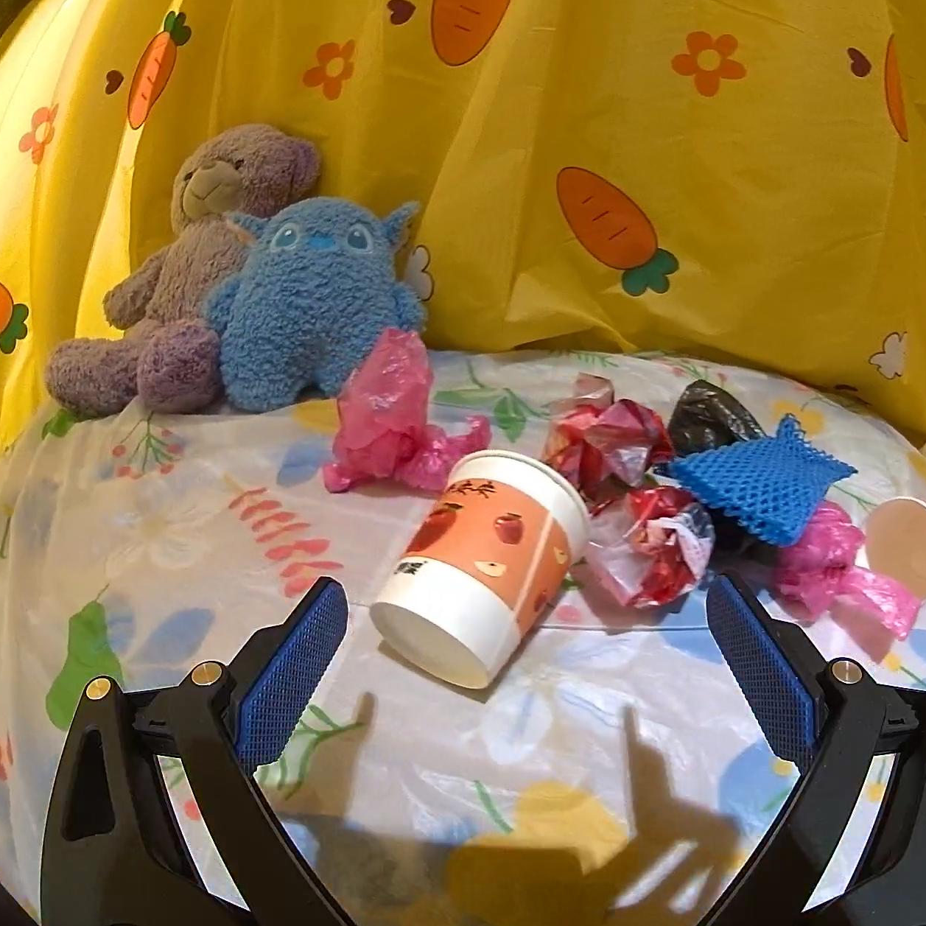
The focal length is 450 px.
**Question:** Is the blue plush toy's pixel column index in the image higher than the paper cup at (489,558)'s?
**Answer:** No

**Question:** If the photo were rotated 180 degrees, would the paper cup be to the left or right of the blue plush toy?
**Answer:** Left

